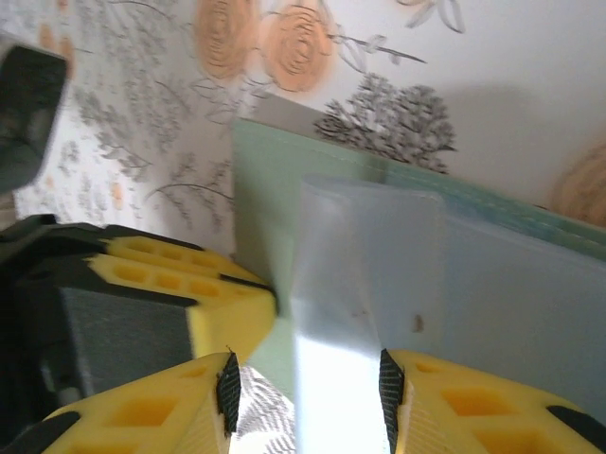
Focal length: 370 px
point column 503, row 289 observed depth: 86 mm
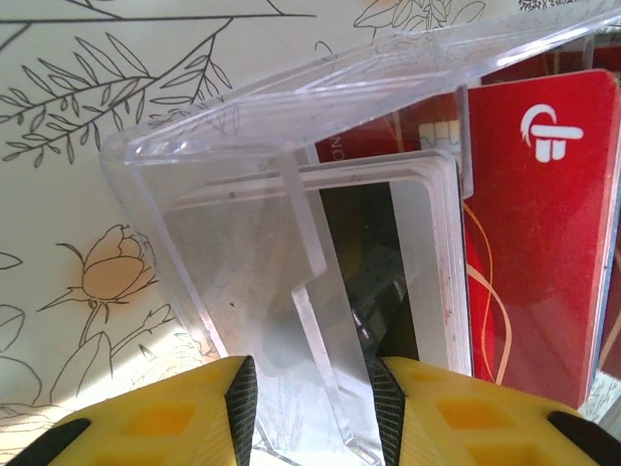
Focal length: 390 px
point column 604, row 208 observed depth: 70 mm
